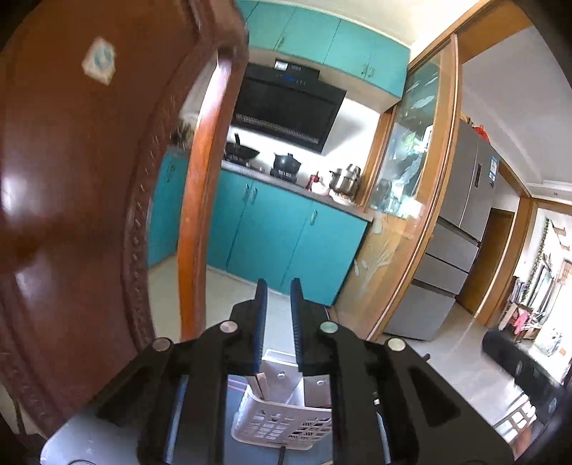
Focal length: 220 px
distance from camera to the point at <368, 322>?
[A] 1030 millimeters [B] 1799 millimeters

[A] 1030 millimeters

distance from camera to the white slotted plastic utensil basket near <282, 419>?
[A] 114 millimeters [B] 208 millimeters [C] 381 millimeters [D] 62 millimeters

[B] 208 millimeters

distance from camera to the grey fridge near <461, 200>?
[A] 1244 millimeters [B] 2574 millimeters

[A] 1244 millimeters

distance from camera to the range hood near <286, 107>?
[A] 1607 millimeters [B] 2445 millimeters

[A] 1607 millimeters

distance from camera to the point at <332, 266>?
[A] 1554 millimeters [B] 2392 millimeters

[A] 1554 millimeters

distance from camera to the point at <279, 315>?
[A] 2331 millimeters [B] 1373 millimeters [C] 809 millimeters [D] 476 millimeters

[B] 1373 millimeters

